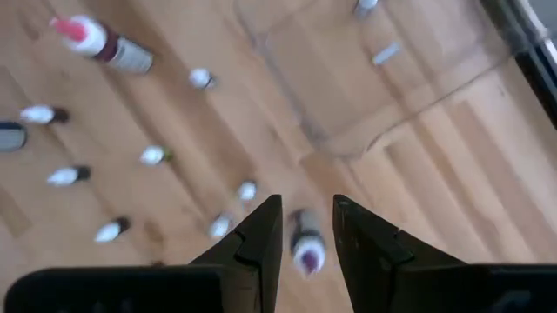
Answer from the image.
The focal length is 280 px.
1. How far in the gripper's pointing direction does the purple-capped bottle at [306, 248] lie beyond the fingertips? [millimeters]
109
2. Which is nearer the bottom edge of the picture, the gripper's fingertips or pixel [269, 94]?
the gripper's fingertips
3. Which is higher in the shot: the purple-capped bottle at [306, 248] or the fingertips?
the fingertips
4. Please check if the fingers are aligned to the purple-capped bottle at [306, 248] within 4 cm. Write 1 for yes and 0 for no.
0
